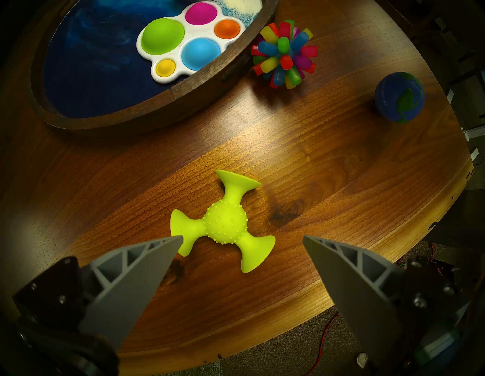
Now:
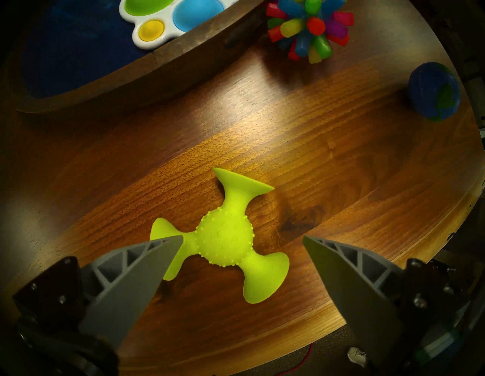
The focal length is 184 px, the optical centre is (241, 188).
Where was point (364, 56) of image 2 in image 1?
[336, 76]
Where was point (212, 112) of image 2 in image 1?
[214, 130]
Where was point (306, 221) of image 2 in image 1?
[290, 212]
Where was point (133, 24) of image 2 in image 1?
[150, 61]
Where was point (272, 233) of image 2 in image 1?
[264, 222]
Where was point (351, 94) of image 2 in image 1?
[324, 109]
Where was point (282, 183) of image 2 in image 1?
[270, 182]
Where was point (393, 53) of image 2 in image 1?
[363, 69]
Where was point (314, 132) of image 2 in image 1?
[293, 142]
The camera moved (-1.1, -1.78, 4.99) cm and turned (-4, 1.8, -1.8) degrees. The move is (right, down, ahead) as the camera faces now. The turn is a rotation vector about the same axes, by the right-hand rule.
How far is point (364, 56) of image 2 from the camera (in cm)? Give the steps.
Same point in image 1: (336, 76)
Lens distortion: too large to triangulate
Estimated depth ≈ 17.2 cm
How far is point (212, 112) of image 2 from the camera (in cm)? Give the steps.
Same point in image 1: (214, 130)
Lens distortion: small
Corrected for the turn = (214, 130) rotated by (4, -1.8, 1.8) degrees = (209, 114)
Shift in x = 209 - 212 = -3 px, too small to triangulate
Estimated depth ≈ 16.9 cm
